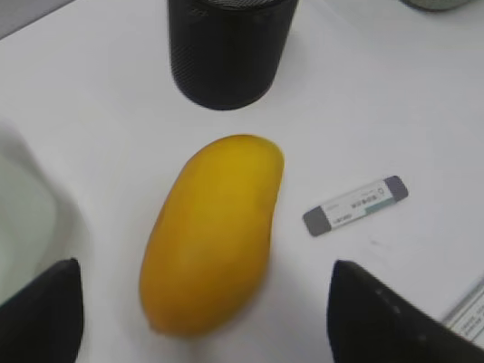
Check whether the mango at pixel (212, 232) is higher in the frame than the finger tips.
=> Yes.
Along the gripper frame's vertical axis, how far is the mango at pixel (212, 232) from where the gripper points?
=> Down 3.5 centimeters.
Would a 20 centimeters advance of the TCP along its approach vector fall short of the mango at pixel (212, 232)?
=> No.
